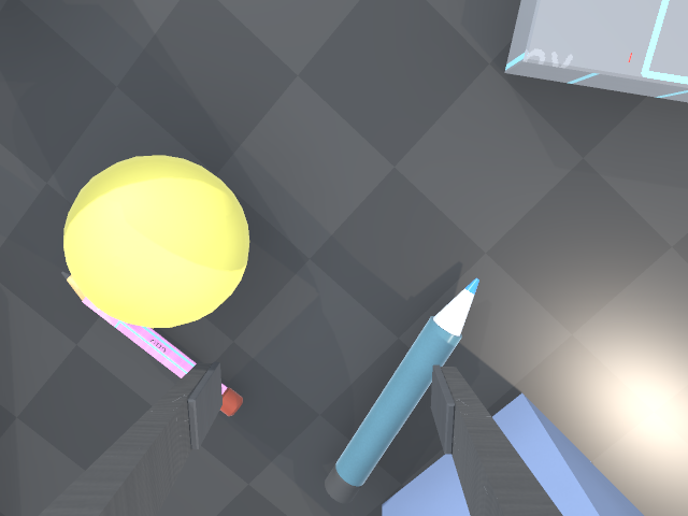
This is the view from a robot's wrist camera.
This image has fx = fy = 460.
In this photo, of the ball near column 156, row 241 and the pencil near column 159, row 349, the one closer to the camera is the ball.
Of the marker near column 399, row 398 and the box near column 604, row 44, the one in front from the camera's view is the box.
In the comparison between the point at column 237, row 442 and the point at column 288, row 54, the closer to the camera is the point at column 288, row 54.
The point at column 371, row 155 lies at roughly 17.1 centimeters from the camera.
